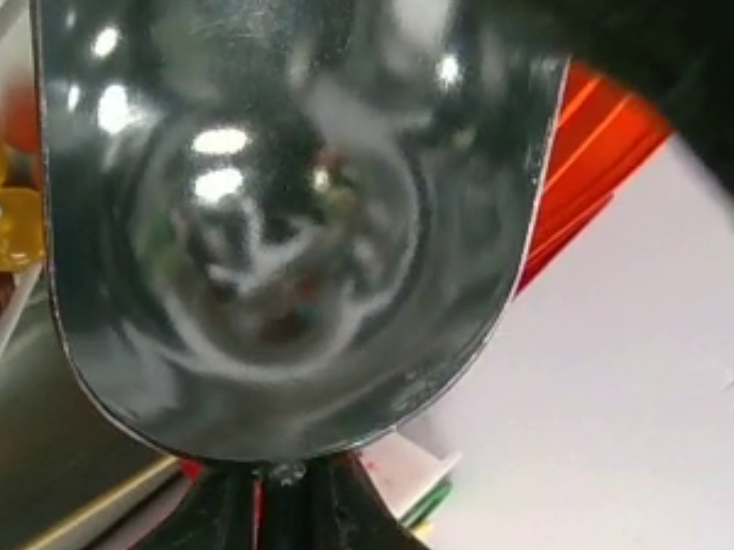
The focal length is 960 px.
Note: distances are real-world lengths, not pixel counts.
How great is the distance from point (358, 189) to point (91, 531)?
46.5cm

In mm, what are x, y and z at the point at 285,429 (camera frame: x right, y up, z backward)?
(-10, -19, -114)

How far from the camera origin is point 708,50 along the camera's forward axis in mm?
59

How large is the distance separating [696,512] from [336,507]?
540 mm

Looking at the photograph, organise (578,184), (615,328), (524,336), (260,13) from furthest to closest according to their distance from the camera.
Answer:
(524,336), (615,328), (578,184), (260,13)

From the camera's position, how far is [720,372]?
0.541 metres

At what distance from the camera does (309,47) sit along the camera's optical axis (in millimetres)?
95

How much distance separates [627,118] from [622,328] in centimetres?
20.0

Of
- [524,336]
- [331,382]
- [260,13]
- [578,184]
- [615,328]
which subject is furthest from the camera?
[524,336]

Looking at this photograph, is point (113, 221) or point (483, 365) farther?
point (483, 365)

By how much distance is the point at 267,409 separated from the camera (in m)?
0.112

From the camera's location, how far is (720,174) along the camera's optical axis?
0.057 metres

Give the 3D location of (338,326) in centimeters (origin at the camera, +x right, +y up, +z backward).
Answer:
(-0.3, -0.6, -10.9)

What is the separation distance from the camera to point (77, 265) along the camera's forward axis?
10.0 cm

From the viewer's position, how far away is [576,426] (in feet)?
2.052

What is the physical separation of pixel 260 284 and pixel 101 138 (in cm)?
2.3

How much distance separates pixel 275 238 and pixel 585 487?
58.3cm

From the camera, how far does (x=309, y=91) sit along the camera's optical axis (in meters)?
0.097

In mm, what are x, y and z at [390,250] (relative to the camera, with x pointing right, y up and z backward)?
(2, 3, -108)

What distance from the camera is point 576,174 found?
0.402m

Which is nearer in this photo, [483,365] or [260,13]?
[260,13]

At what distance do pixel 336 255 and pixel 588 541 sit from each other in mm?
610
